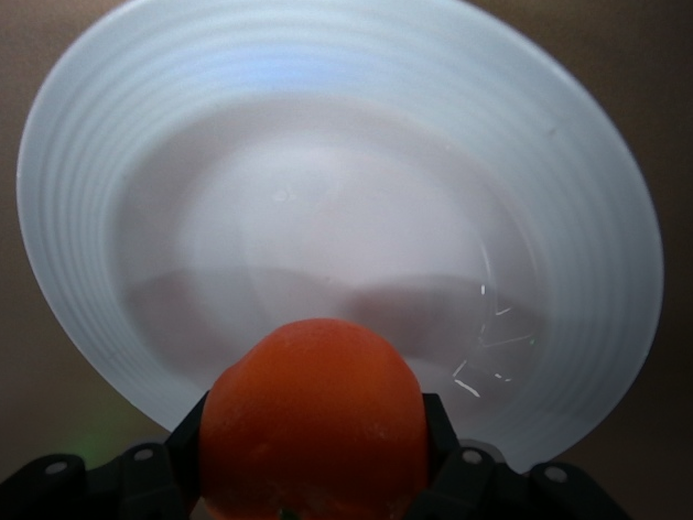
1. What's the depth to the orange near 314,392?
114 millimeters
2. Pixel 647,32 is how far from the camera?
113 millimeters
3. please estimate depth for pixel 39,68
154 millimeters
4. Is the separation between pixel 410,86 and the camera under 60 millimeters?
No
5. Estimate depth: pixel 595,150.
102 millimeters
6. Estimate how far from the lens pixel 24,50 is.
152 millimeters
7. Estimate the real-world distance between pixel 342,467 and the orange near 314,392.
20 millimeters
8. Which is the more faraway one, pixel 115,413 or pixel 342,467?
Pixel 115,413
